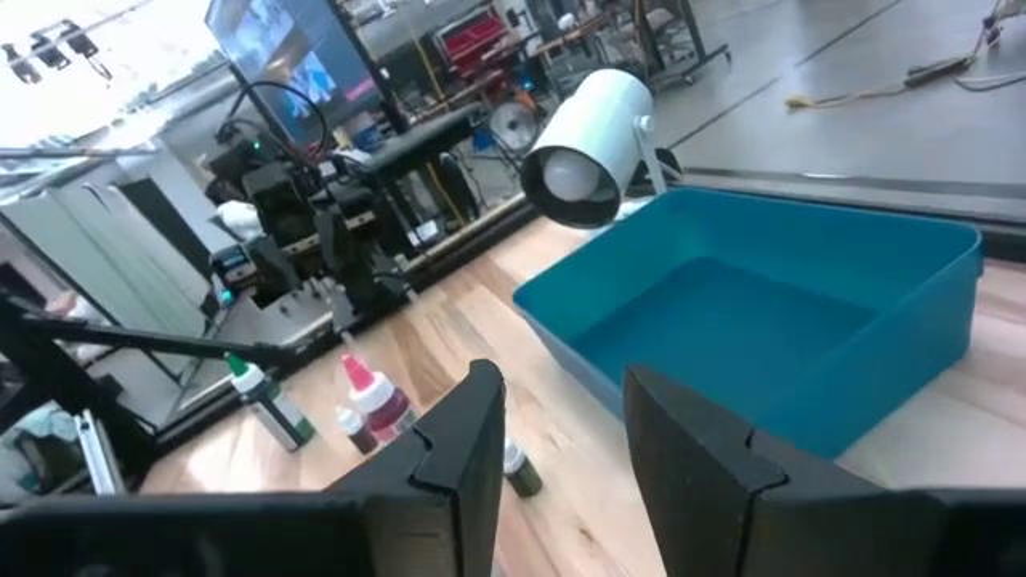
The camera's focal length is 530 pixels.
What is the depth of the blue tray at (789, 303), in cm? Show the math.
Actual size ≈ 29.6 cm
Edges: (518, 289), (964, 350)
Size in the image = sqrt((964 - 518)^2 + (350 - 289)^2) = 450 px
Depth = focal length * actual size / size in the image = 530 * 29.6 / 450 = 34.9 cm
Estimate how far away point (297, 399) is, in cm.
64.9
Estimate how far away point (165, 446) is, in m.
0.698
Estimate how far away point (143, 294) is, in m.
3.846
